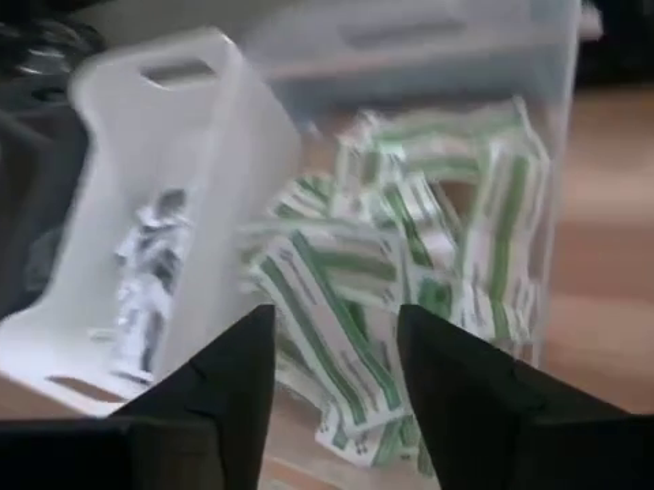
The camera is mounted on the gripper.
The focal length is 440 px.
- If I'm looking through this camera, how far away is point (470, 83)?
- About 8.5 inches
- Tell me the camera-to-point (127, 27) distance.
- About 81.3 inches
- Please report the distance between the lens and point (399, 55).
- About 8.2 inches
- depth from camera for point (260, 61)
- About 8.5 inches
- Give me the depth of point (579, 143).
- About 8.1 inches
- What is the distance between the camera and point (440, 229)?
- About 7.8 inches
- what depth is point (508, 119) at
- About 8.5 inches
